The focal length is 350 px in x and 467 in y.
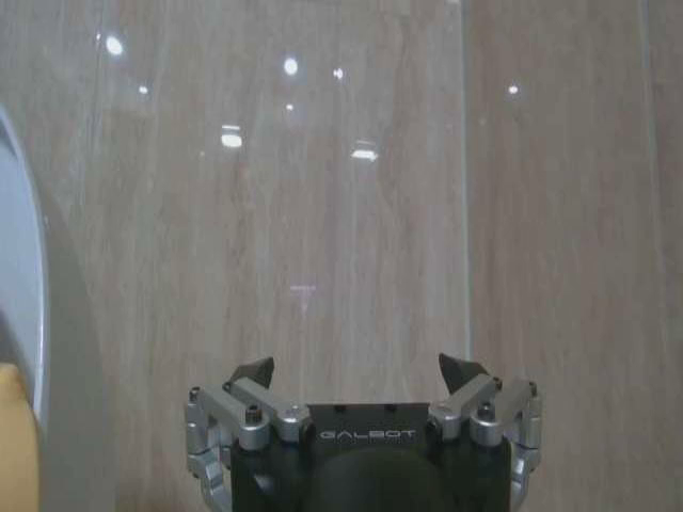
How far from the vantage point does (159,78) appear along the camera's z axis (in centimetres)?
48.3

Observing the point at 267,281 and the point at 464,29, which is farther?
the point at 464,29

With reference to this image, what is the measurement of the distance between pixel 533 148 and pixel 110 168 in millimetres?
578

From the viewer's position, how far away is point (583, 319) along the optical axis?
1.412 feet

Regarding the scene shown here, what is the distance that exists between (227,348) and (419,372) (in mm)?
259

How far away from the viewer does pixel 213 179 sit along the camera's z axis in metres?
0.475

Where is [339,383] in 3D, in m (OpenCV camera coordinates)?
(-0.004, 0.125, 0.462)

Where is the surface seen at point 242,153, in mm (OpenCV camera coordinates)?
(-140, -110, 483)

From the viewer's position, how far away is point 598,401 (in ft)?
1.348

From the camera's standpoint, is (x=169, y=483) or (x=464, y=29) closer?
(x=169, y=483)

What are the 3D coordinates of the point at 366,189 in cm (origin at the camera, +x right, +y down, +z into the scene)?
(3.3, -7.4, 49.4)

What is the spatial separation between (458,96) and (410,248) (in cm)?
19.2

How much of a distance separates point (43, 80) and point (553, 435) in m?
0.753

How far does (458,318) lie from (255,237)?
295 mm

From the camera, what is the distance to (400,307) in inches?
18.98

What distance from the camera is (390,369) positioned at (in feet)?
1.543

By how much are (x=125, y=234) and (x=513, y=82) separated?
0.563 meters

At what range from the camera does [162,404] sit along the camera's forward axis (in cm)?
44.1

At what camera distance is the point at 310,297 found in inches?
18.64

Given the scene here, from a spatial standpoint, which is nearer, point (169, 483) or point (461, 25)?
point (169, 483)

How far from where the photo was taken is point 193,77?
19.19 inches
